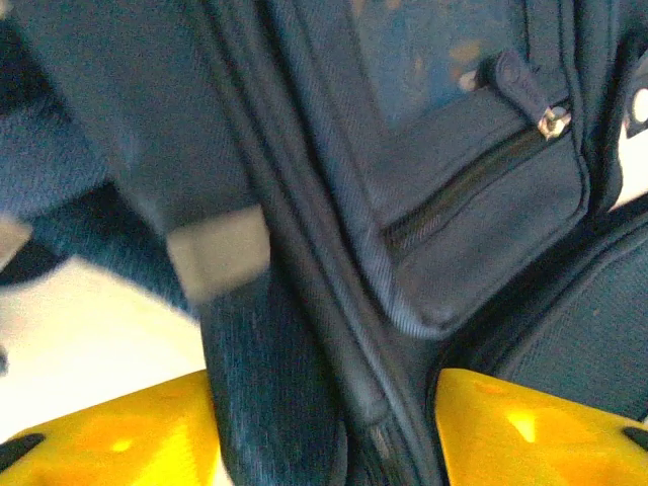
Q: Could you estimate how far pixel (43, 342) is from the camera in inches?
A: 5.2 inches.
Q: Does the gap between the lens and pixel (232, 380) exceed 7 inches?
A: No.
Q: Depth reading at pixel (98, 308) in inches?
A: 5.5 inches.
